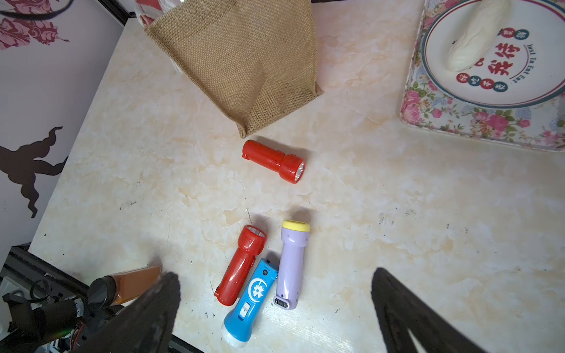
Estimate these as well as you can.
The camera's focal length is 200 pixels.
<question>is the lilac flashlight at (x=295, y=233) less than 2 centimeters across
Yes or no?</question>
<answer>no</answer>
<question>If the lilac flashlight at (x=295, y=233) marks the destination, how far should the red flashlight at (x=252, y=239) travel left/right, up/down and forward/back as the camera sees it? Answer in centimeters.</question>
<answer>7.0 centimeters right, 1.5 centimeters up and 1.7 centimeters back</answer>
